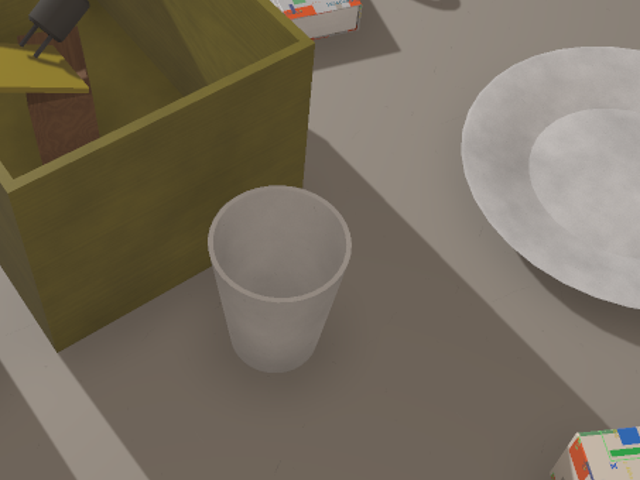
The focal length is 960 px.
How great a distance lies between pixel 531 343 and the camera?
65.3 centimetres

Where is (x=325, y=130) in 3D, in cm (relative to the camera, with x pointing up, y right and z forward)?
(8.6, 0.4, 75.2)

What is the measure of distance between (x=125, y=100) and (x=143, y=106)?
0.64 inches

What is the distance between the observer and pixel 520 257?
2.275 feet

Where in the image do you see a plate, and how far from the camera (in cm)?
[637, 180], 73.8 cm

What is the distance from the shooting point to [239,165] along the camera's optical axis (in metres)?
0.604

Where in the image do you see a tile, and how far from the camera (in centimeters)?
[19, 68], 62.8 centimeters

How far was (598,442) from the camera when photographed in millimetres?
550

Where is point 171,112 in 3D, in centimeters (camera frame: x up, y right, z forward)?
(7.1, -8.2, 52.4)

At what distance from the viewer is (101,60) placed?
0.778m

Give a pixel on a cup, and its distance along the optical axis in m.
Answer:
(277,263), 0.628 m

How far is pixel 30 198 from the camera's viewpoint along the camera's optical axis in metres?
0.498

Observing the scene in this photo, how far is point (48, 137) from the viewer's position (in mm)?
678

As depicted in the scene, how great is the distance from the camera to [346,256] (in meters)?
0.553

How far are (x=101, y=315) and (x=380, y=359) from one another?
0.612ft

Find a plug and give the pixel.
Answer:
(57,13)
